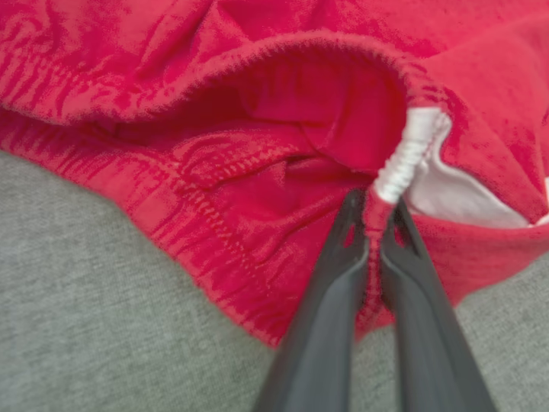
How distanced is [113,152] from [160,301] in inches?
1.76

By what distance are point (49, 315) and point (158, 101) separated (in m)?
0.06

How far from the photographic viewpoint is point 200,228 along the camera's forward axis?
0.11 m

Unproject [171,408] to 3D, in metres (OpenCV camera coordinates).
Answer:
(-0.024, 0.049, 0.100)

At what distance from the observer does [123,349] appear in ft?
0.35

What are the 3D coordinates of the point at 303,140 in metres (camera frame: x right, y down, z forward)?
(0.009, -0.020, 0.116)

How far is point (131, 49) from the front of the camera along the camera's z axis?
0.12 meters

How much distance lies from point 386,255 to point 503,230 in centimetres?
5.3

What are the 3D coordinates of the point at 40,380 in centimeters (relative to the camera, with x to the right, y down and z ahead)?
(-5.5, 4.1, 10.2)

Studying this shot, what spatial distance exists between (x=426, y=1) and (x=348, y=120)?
6.5cm

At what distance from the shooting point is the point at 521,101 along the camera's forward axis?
0.363 ft

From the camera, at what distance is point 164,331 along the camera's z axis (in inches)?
4.22

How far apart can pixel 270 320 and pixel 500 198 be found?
0.07 meters

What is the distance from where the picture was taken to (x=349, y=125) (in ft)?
0.36

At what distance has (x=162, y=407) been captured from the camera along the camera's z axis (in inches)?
3.96

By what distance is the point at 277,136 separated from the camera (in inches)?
4.56

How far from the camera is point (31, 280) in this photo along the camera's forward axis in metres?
0.11

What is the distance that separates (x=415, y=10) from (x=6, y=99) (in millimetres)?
131
